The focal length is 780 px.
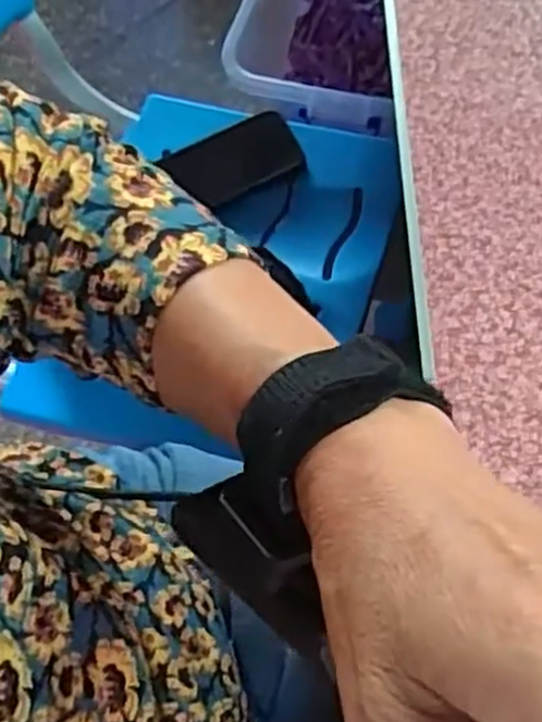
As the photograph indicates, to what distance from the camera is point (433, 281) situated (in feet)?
1.099

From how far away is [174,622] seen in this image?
0.392 metres

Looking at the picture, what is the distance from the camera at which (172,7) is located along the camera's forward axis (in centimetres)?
144.0

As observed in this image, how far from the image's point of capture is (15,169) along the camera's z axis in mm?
295

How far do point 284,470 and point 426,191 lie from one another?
0.628 ft

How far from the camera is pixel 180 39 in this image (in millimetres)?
1434

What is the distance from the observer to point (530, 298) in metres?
0.323

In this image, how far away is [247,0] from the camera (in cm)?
105.3

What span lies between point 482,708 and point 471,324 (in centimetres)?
21.2

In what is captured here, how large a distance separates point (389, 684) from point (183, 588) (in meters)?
0.269

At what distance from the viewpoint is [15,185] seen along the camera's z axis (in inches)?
11.62

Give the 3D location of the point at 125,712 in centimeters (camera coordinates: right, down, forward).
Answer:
(-5.1, 13.2, 31.2)

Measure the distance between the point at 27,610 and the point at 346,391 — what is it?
0.443ft

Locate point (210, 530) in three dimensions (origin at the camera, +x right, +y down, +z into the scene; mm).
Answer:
(-16, 52, 250)

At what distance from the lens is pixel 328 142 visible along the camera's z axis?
77.4 centimetres

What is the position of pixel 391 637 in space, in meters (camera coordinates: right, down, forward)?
(0.025, 0.055, 0.153)
